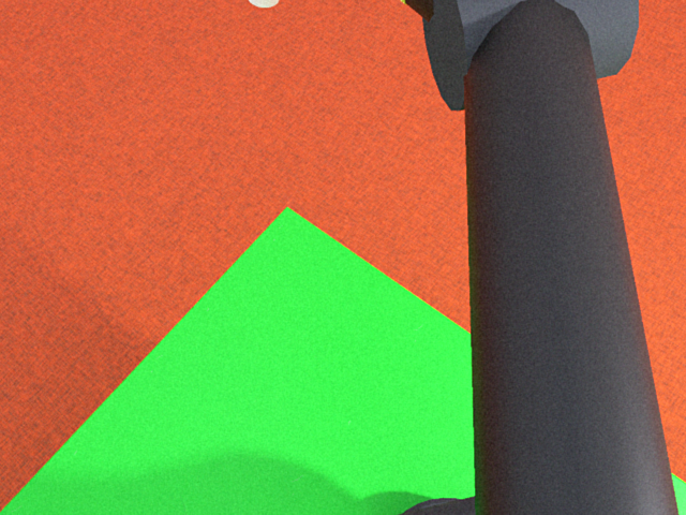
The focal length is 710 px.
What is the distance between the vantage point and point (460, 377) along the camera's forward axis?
0.67 m

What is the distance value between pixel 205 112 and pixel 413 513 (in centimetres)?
127.5

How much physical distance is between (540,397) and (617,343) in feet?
0.13

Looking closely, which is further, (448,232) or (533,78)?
(448,232)

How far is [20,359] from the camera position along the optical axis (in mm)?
1355

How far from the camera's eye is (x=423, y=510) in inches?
19.47

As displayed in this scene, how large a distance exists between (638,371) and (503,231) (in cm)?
8.3

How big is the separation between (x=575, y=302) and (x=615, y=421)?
5.1 cm

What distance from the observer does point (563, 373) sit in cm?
27.1

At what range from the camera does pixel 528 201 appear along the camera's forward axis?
324mm

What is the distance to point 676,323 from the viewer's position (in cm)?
133.1

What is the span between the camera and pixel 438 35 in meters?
0.46

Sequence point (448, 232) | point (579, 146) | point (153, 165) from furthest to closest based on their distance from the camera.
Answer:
point (153, 165), point (448, 232), point (579, 146)

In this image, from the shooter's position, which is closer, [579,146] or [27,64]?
[579,146]

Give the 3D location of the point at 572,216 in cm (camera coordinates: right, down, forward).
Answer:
(10.1, -1.8, 31.5)

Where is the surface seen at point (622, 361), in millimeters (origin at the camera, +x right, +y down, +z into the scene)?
(108, 40, 278)

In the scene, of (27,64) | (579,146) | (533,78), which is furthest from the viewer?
(27,64)

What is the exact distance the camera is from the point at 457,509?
480 mm

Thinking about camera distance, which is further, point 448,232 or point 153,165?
point 153,165

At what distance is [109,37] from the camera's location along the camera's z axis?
5.644 feet

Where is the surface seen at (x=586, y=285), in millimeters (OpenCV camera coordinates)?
(99, 12, 293)

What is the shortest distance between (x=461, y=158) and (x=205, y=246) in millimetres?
571

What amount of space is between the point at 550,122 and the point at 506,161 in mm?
30
